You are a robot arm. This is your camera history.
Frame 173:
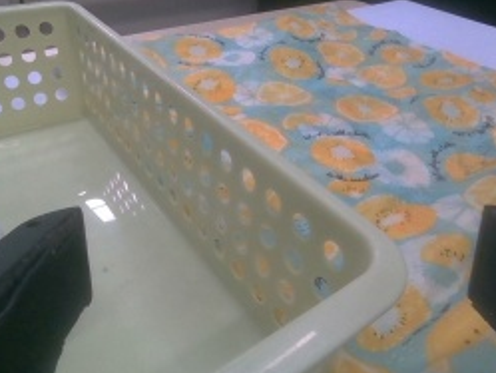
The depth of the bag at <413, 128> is 33.6 cm.
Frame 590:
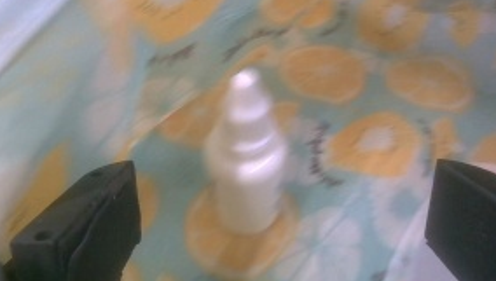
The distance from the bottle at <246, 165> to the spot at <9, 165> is 12.9 cm.
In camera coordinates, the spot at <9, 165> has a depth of 19.0 cm.
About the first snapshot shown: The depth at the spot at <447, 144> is 32.1 cm.
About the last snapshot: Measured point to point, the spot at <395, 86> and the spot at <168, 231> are 14.8 cm apart.
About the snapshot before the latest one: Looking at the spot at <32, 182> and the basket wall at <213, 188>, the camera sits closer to the basket wall at <213, 188>.
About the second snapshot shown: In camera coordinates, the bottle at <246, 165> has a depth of 14.4 cm.
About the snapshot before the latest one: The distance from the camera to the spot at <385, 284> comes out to 10.6 cm.
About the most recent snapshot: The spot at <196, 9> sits 25.9 cm from the camera.
